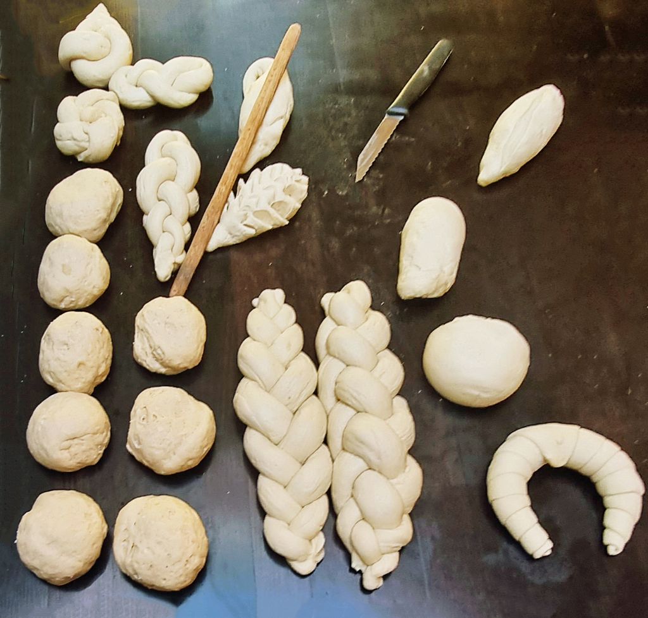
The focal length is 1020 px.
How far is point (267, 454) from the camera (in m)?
0.998
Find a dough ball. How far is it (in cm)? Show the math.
Pixel: (476, 360)
Edges: (423, 361), (529, 359)
Size in the image = sqrt((529 - 423)^2 + (361 - 359)^2) = 106 px
Actual size: about 11.0 cm
Distance from the camera = focal length * actual size / size in the image = 1020 * 11.0 / 106 = 105.8 cm
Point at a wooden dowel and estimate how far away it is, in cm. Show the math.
Pixel: (235, 163)
Edges: (174, 295), (297, 23)
Size in the image = sqrt((297 - 174)^2 + (295 - 23)^2) = 299 px
Actual size: about 34.2 cm
Distance from the camera = focal length * actual size / size in the image = 1020 * 34.2 / 299 = 116.7 cm
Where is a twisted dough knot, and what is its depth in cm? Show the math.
Pixel: (367, 433)
Edges: (348, 284), (380, 584)
Size in the image = sqrt((380 - 348)^2 + (584 - 284)^2) = 302 px
Actual size: about 29.9 cm
Distance from the camera = focal length * actual size / size in the image = 1020 * 29.9 / 302 = 101.0 cm
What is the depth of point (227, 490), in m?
1.032
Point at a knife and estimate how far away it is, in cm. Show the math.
Pixel: (404, 105)
Edges: (355, 181), (448, 40)
Size in the image = sqrt((448 - 355)^2 + (181 - 40)^2) = 169 px
Actual size: about 20.5 cm
Distance from the camera = focal length * actual size / size in the image = 1020 * 20.5 / 169 = 123.7 cm
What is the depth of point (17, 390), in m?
1.075
